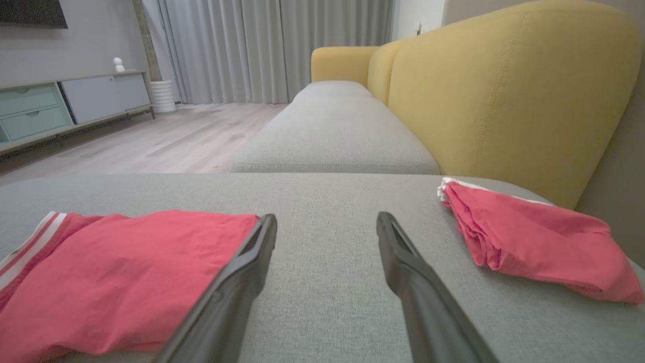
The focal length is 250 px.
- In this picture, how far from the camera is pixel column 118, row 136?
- 215.8 centimeters.
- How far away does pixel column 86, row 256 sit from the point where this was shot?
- 19.9 centimeters.
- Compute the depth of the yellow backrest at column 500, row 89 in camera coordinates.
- 49.9 centimeters.
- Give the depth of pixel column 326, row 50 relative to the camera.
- 262.0 centimeters.
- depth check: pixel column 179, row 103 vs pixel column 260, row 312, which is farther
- Pixel column 179, row 103.
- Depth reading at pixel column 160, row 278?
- 17.9 centimeters.
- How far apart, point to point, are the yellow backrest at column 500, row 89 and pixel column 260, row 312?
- 58.0 centimeters.
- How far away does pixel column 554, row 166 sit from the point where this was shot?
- 53.0 centimeters.
